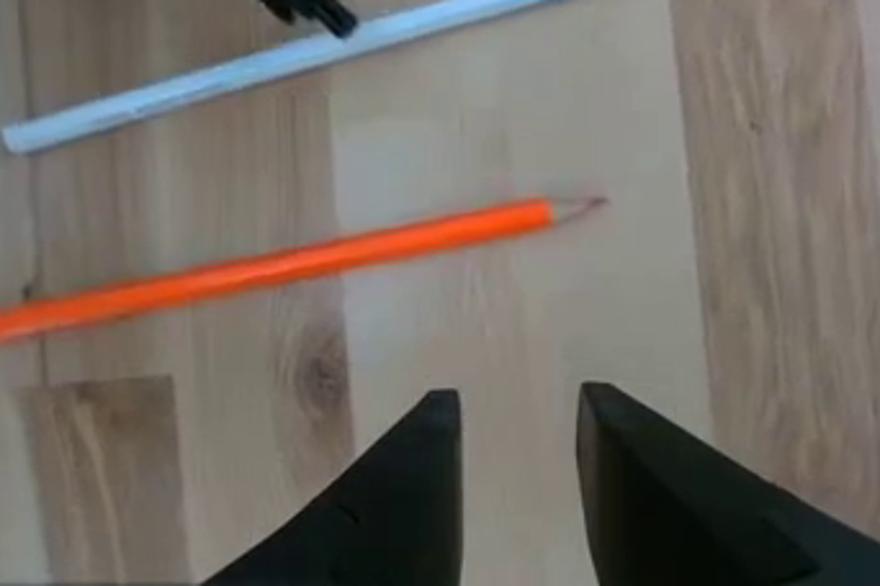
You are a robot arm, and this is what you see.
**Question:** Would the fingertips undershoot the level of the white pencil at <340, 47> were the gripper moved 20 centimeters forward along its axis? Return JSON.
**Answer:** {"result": false}

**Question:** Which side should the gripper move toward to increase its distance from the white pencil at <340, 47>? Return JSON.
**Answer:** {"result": "right"}

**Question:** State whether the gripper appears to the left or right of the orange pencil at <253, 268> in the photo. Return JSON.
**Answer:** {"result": "right"}

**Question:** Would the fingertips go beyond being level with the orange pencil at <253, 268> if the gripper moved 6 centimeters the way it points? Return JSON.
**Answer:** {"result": false}

